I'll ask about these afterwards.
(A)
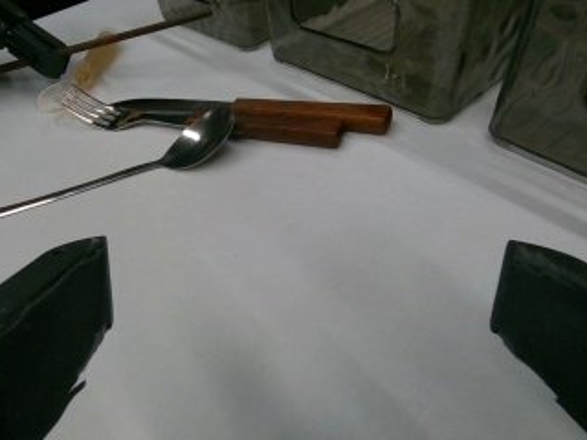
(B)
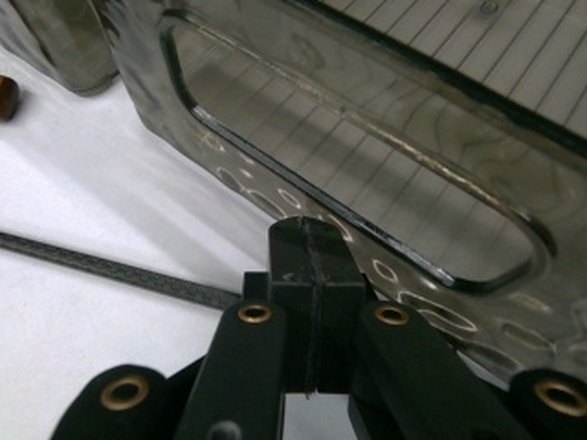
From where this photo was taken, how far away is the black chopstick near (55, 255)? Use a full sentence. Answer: From where the picture was taken, the black chopstick near (55, 255) is about 11.7 centimetres away.
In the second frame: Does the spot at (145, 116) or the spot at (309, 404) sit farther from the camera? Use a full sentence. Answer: When the spot at (145, 116) and the spot at (309, 404) are compared by camera distance, the farther is the spot at (145, 116).
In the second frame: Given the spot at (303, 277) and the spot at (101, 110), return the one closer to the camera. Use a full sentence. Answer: Of the two, the spot at (303, 277) and the spot at (101, 110), the one nearest the camera is the spot at (303, 277).
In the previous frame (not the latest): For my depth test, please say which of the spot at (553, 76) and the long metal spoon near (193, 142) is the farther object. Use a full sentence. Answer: From the camera's viewpoint, the farther of the spot at (553, 76) and the long metal spoon near (193, 142) is the long metal spoon near (193, 142).
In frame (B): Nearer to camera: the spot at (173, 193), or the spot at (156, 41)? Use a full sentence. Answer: Looking at the spot at (173, 193) and the spot at (156, 41), the camera sits closer to the spot at (156, 41).
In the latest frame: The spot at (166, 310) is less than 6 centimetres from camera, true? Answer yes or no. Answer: no
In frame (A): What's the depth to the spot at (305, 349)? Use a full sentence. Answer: The z-distance from the camera to the spot at (305, 349) is 14.4 centimetres.
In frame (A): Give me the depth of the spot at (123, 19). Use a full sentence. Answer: Measured from the camera, the spot at (123, 19) is 41.9 centimetres away.
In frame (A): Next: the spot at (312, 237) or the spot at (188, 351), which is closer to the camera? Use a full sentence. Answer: Looking at the spot at (312, 237) and the spot at (188, 351), the camera sits closer to the spot at (188, 351).
